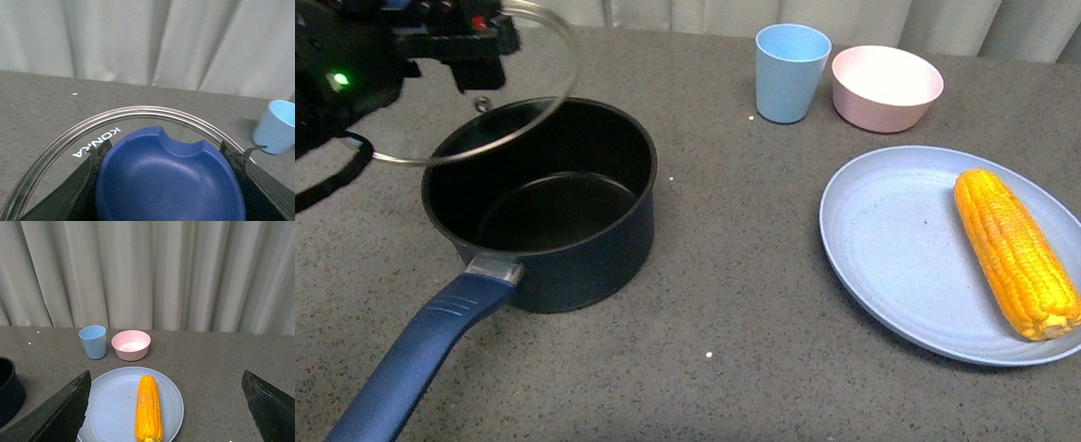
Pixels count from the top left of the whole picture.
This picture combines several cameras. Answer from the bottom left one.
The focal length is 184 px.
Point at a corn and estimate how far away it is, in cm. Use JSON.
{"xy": [148, 408], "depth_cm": 35.1}
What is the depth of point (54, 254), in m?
0.595
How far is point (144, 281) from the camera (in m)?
0.620
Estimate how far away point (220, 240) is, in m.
0.543
